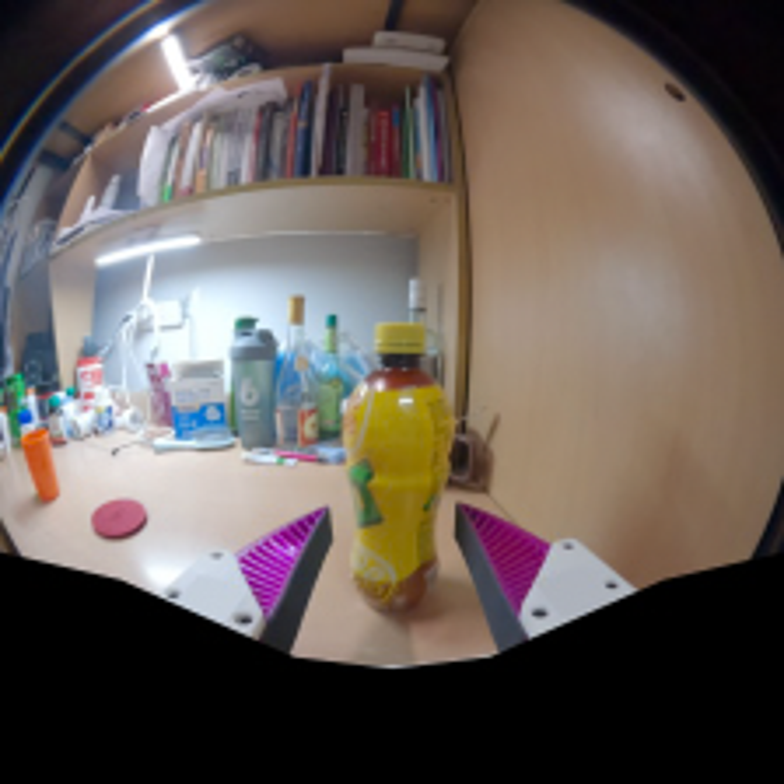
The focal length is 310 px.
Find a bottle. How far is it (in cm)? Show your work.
Position in the image: (397, 477)
Endpoints: (348, 467), (446, 467)
Size in the image = 446 - 348 = 98 px
Real size ≈ 5.7 cm
Distance from the camera = focal length × real size / size in the image = 310 × 5.7 / 98 = 18.0 cm
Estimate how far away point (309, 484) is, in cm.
41.1
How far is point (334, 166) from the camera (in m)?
0.407
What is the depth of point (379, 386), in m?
0.171
